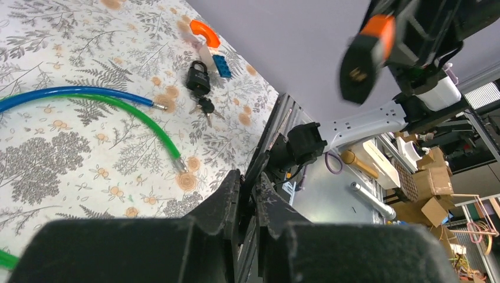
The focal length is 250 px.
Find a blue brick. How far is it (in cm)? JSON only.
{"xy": [221, 65], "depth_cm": 64.0}
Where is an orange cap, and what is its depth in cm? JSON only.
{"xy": [378, 26], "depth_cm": 15.7}
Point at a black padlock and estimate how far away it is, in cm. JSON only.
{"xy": [198, 77], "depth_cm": 59.3}
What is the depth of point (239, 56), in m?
0.80
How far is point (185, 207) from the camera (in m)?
0.46
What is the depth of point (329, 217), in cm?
72.9
